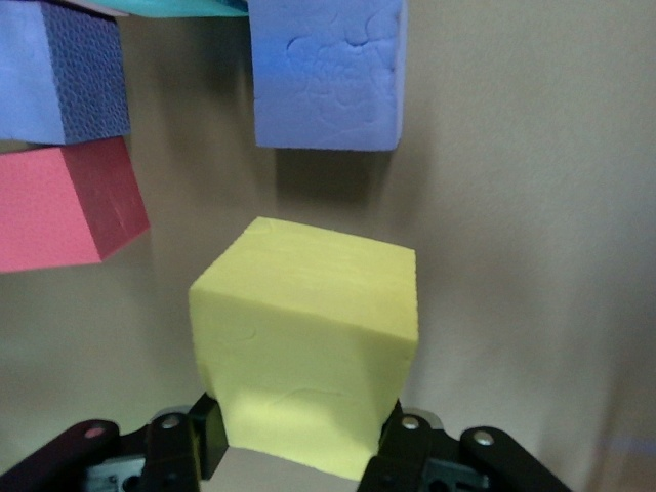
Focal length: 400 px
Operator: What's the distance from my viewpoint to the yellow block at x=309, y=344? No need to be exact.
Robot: around 105 mm
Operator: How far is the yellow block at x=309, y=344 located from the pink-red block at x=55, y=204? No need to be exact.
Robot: around 165 mm
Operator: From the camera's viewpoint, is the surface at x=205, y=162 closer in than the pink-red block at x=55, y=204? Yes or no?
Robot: no
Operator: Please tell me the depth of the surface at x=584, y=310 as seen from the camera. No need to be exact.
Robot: around 221 mm
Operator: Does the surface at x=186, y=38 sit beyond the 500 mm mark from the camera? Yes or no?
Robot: no
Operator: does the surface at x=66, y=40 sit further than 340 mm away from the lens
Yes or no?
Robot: no
